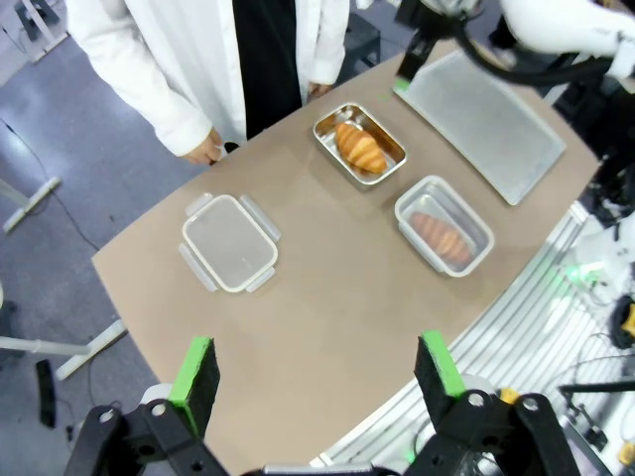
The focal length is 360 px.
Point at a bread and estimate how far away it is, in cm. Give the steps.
Pixel: (358, 148)
Edges: (336, 136), (386, 162)
Apparent size = √((386 - 336)² + (162 - 136)²) = 56 px
Real size ≈ 12.0 cm
Depth = focal length × real size / apparent size = 360 × 12.0 / 56 = 77.1 cm
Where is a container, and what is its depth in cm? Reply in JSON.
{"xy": [431, 197], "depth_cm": 72.4}
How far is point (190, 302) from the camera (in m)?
0.657
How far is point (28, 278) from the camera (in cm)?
153.6
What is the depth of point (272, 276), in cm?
67.7
